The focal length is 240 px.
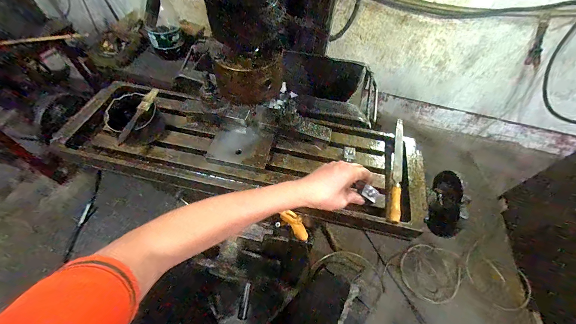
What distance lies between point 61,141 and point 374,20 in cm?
154.6

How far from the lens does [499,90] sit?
1552 millimetres

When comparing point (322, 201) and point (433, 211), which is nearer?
point (322, 201)

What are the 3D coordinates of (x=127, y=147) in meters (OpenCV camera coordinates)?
(-0.341, -0.031, 0.518)

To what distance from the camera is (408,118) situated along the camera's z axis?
184.8 cm

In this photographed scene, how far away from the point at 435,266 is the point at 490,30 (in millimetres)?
1276

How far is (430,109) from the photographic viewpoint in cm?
177.1

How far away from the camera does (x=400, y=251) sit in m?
1.258

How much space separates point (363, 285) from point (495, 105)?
1.492m

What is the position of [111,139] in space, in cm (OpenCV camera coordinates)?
(-36.7, -4.6, 50.9)

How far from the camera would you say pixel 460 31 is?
1.353 meters

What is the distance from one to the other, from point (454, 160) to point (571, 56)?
0.769 meters

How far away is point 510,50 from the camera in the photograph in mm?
1344

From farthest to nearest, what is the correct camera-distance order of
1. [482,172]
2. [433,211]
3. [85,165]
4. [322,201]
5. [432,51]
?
1. [482,172]
2. [432,51]
3. [433,211]
4. [85,165]
5. [322,201]

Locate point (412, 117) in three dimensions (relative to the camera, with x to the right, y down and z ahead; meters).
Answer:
(0.932, -0.334, 1.826)

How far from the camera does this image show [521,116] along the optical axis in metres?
1.583

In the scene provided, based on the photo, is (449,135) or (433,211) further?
(449,135)

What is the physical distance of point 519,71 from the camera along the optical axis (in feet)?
4.664

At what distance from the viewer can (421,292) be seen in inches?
46.92

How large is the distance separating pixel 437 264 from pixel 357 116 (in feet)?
3.448

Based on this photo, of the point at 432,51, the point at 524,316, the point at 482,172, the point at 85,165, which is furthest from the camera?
the point at 482,172

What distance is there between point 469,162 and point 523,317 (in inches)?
36.74

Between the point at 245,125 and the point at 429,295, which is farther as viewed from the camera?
the point at 429,295
